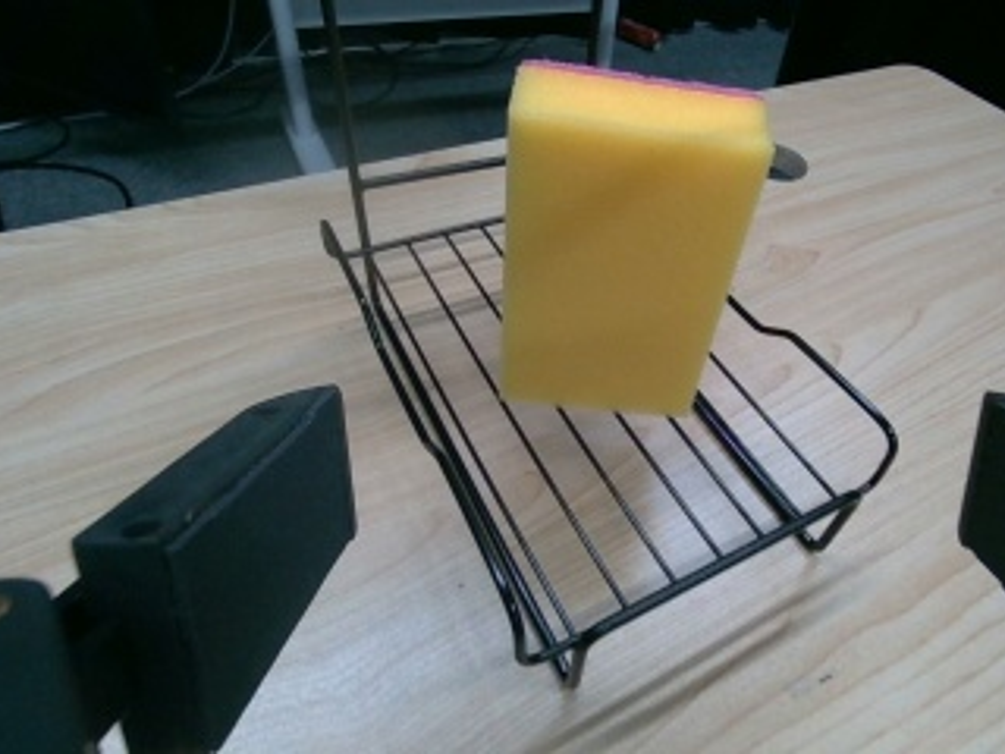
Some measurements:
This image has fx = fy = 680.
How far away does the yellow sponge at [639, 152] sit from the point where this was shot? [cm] 18 centimeters.
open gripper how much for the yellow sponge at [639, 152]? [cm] 7 centimeters, roughly.
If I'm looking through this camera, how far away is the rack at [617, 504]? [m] Roughly 0.26 meters from the viewpoint.
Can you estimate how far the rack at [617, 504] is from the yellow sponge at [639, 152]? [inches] ~5 inches
